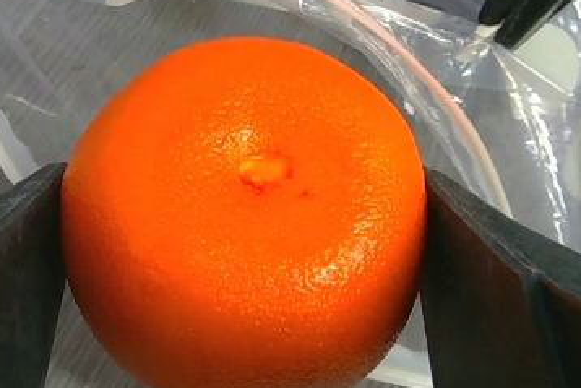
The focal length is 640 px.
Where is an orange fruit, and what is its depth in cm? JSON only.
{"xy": [244, 197], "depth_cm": 11.2}
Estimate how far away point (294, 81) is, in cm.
12.6
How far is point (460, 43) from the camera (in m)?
0.17
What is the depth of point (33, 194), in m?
0.12
